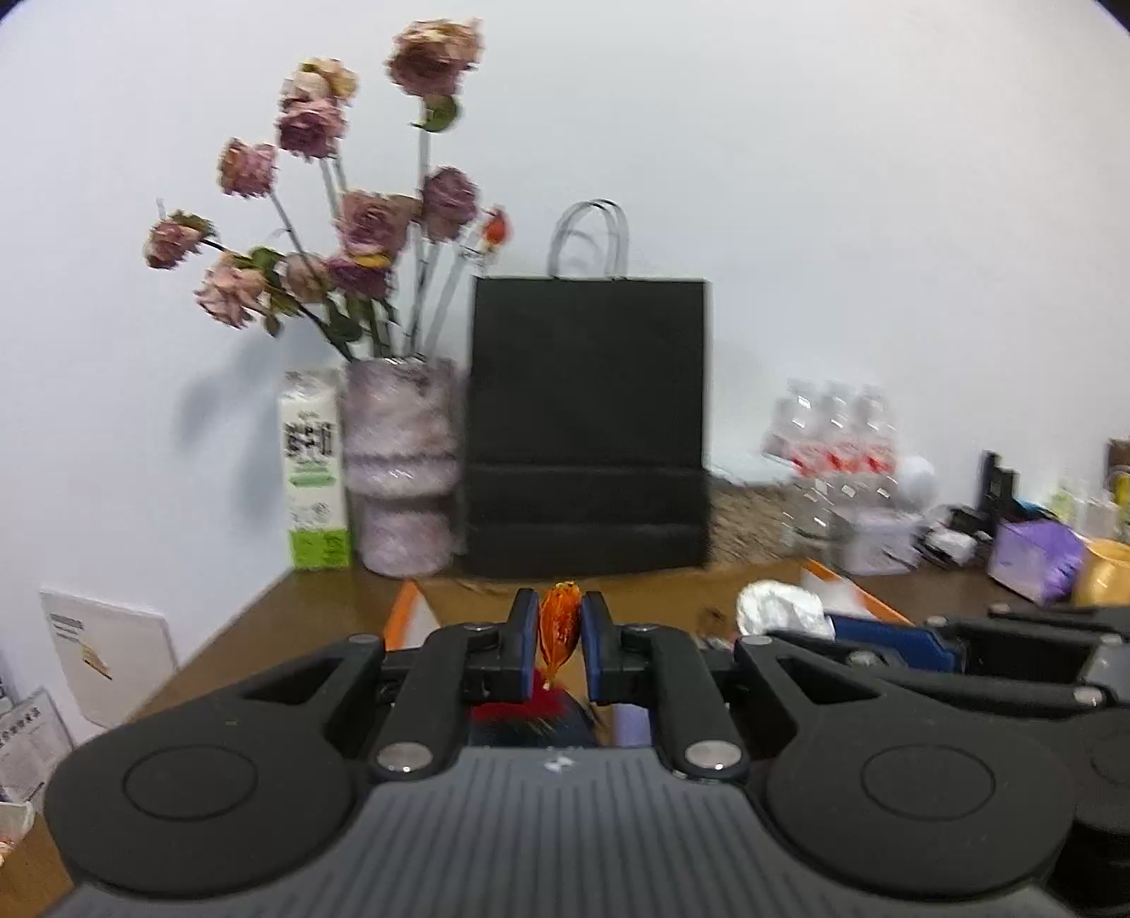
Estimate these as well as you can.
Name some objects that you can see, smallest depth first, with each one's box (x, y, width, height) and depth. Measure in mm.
- dried pink flower: [387, 19, 95, 78], 300 mm
- dried pink flower: [277, 98, 68, 62], 344 mm
- dried pink flower: [218, 138, 58, 60], 394 mm
- dried pink flower: [196, 252, 72, 76], 398 mm
- dried pink flower: [143, 219, 61, 50], 404 mm
- open cardboard box: [384, 560, 526, 144], 405 mm
- dried pink flower: [335, 191, 84, 72], 406 mm
- dried pink flower: [326, 253, 63, 46], 425 mm
- dried pink flower: [422, 167, 55, 75], 434 mm
- dried pink flower: [283, 253, 50, 51], 505 mm
- marbled flower vase: [343, 358, 115, 220], 536 mm
- white green milk carton: [280, 370, 71, 200], 554 mm
- clear plastic bottle: [781, 380, 51, 162], 575 mm
- clear plastic bottle: [821, 382, 41, 130], 633 mm
- clear plastic bottle: [855, 386, 42, 123], 635 mm

